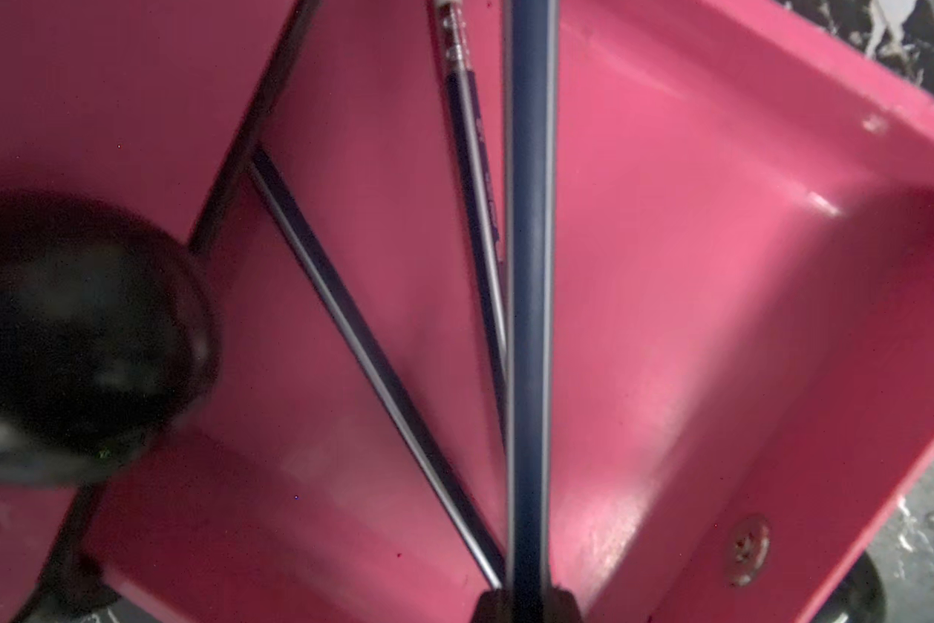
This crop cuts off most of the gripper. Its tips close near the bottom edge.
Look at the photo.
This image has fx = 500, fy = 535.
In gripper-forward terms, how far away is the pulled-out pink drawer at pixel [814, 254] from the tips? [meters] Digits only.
0.049
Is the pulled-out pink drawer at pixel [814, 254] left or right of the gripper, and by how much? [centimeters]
right: 6.6
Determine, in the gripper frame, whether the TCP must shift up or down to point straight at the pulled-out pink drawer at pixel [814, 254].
up
